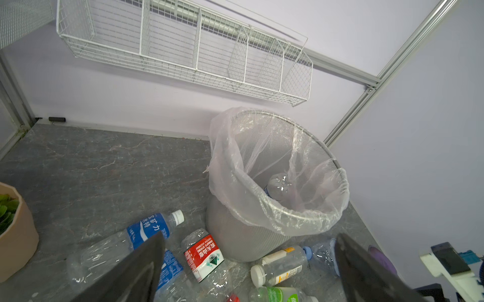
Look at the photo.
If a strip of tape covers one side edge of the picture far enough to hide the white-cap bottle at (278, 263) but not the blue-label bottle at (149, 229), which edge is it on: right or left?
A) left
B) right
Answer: B) right
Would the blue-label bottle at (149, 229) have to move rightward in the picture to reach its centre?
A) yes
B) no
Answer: A) yes
